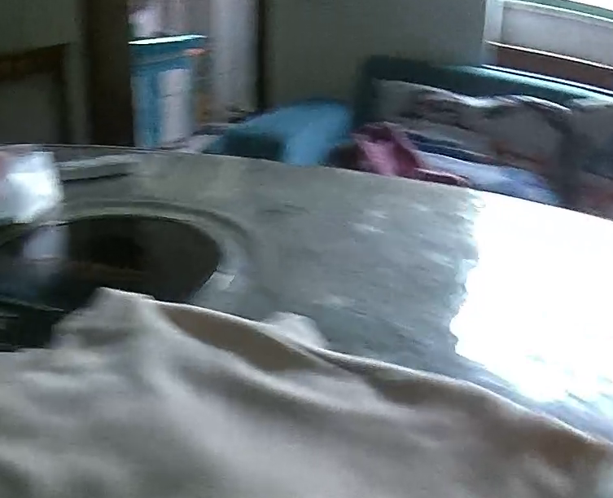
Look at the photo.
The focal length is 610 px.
Q1. What's the camera's distance to point (197,137) (millimeters)? Digits only.
A1. 3943

Q2. What's the camera's distance to point (194,213) (millimeters)? Digits only.
A2. 547

Q3. What's the camera's distance to point (236,174) (millimeters)? Digits only.
A3. 668

Q4. What's the camera's distance to point (275,457) (millimeters)? Digits only.
A4. 218

Q5. What's the camera's distance to point (81,495) (millimeters)? Digits only.
A5. 196

Q6. What's the camera's distance to point (137,122) (millimeters)? Digits only.
A6. 2729

Q7. Need depth of point (111,154) from the camera. In millimeters, please. Digits only.
A7. 770

Q8. Tell me how far it is between point (236,174) and point (275,457). In millimeters, please. Digits only.
A8. 483

